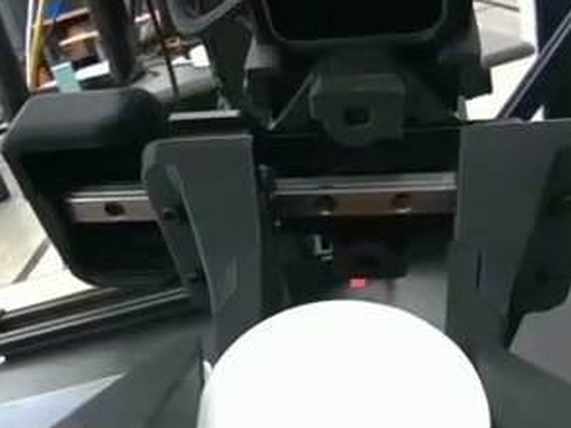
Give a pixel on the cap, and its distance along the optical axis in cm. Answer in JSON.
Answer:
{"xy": [344, 423], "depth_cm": 9.4}

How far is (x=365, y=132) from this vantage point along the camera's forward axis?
161mm

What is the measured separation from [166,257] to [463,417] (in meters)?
0.122

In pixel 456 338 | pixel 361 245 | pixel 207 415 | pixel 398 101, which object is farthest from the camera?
pixel 361 245

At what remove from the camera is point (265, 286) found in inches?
5.39

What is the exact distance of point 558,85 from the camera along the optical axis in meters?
0.540

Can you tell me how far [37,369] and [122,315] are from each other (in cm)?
9.1

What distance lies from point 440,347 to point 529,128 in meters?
0.058

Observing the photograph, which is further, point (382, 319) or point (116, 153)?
point (116, 153)

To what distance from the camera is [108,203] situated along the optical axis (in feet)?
0.577

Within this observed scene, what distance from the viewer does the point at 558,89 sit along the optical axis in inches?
21.66

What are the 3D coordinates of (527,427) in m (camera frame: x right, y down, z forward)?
(0.031, 0.028, 0.080)

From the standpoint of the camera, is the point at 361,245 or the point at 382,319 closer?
the point at 382,319

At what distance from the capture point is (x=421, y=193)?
0.163m

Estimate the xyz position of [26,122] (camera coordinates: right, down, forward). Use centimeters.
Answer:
(-6.6, -2.3, 16.0)

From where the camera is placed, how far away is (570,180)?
0.138m

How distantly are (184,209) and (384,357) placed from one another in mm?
72

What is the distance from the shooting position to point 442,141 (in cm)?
16.0
